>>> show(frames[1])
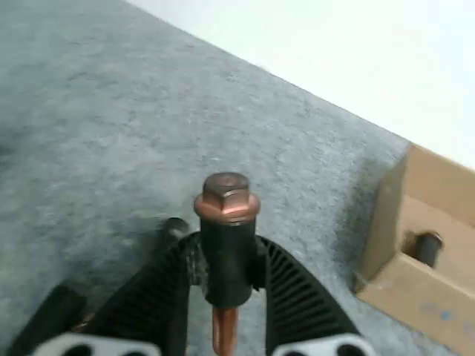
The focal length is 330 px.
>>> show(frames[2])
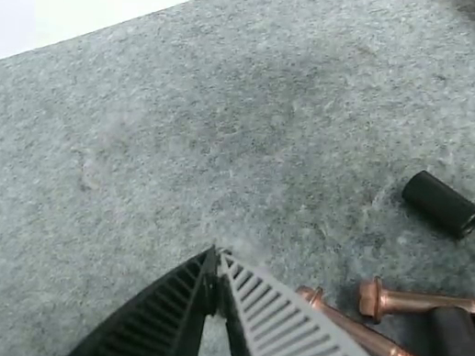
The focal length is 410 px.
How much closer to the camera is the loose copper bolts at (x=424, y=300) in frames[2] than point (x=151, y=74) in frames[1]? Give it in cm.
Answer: 19.8
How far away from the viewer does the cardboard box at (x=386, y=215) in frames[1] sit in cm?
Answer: 25.8
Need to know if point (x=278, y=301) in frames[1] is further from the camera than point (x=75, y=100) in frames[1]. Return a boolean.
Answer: False
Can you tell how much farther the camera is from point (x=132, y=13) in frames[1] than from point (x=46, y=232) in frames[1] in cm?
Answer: 26.7
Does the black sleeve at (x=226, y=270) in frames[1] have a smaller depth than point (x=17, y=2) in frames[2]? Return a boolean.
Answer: True
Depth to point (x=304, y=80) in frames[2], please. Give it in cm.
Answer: 29.6
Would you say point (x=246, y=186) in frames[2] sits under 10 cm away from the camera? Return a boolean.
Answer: False
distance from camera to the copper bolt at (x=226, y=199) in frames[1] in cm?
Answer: 10.1
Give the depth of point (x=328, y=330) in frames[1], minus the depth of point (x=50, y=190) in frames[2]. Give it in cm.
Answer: -20.0
